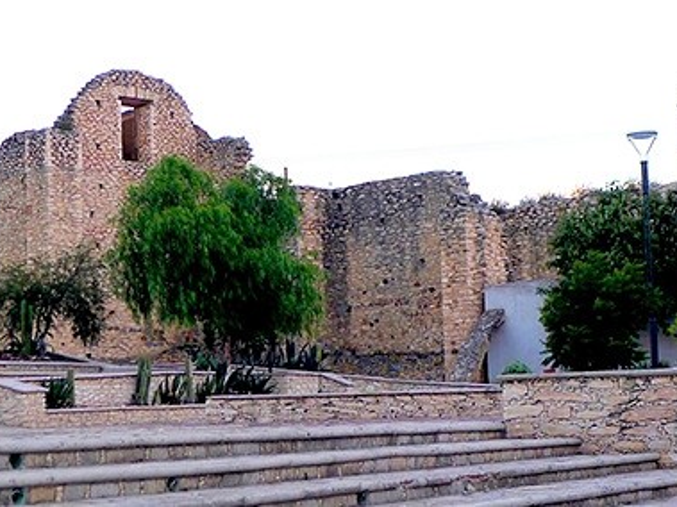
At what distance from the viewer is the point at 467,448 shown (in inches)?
449

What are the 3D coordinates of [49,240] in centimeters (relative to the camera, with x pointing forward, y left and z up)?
(3149, 654, 30)

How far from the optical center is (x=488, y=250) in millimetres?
32070

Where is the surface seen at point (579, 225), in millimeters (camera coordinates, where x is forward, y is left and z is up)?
(30074, -5143, 591)

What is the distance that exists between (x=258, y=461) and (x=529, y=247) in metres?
24.0

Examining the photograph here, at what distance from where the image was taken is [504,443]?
1209 centimetres

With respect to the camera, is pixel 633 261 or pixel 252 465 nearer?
pixel 252 465

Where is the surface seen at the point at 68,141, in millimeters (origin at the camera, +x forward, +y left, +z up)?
(32203, 6230, 2579)

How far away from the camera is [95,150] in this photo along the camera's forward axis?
108 feet

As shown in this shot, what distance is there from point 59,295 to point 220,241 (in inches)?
189

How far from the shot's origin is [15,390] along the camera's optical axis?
1616 cm

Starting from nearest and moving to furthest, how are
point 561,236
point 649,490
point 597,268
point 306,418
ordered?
point 649,490 < point 306,418 < point 597,268 < point 561,236

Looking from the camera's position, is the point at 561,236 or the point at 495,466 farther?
the point at 561,236

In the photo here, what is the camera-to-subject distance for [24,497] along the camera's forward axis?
7965mm

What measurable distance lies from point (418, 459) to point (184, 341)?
22.9 metres

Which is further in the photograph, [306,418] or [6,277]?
[6,277]

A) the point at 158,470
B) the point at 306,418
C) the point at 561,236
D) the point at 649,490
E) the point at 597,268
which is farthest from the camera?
the point at 561,236

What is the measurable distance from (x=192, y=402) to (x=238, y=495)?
1181 cm

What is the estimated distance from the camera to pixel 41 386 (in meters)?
18.1

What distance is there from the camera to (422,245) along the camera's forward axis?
32.2 m

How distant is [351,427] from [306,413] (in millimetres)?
4382

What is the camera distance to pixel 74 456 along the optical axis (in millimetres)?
8953

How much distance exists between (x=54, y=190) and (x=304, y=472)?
75.5ft
